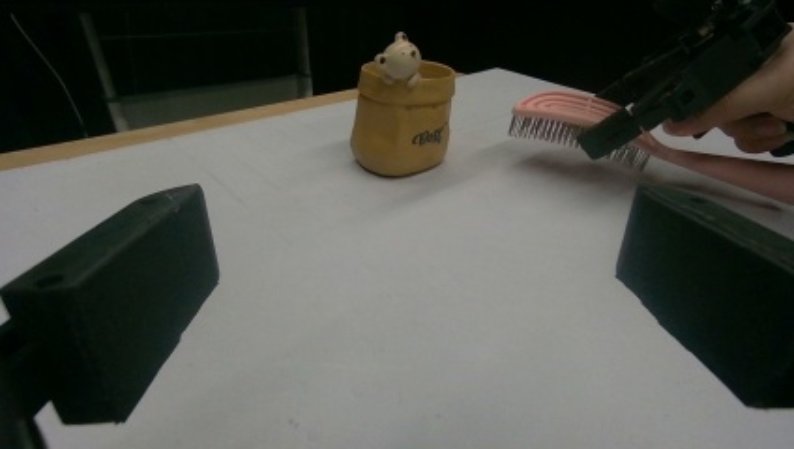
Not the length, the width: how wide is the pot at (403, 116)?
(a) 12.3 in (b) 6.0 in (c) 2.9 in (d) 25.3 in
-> (c)
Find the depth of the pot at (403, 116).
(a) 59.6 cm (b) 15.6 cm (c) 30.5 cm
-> (c)
